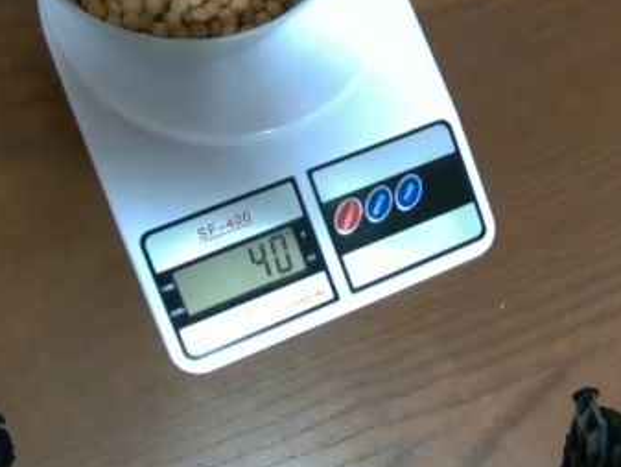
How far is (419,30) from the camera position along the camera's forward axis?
0.26 m

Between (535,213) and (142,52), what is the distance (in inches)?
7.62

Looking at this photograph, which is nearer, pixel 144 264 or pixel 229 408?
pixel 144 264

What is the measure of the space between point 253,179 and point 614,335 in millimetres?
190

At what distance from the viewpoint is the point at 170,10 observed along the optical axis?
0.21 metres

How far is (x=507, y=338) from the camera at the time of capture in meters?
0.28

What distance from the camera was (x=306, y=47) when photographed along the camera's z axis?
9.34 inches

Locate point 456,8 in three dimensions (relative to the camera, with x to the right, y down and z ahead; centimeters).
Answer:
(7.1, -11.0, 29.4)

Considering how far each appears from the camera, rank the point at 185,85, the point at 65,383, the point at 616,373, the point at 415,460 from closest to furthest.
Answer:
the point at 185,85 → the point at 65,383 → the point at 415,460 → the point at 616,373

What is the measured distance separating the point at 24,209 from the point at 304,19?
0.464 feet

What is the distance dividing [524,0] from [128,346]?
252 mm

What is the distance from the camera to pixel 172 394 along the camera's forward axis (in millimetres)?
253

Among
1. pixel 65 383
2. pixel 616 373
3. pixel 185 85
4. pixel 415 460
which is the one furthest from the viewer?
pixel 616 373

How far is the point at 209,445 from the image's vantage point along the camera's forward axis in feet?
0.83

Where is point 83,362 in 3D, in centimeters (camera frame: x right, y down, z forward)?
(-9.5, 5.4, 24.8)

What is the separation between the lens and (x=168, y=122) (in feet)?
0.75

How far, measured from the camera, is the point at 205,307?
242 mm

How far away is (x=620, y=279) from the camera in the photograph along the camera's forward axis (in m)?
0.29

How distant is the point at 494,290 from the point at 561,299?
0.03 meters

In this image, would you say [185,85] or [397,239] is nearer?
[185,85]

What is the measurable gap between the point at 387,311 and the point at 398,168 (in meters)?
0.06

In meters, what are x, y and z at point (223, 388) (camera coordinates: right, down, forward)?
(-0.038, 0.067, 0.257)

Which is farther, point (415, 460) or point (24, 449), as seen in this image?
point (415, 460)
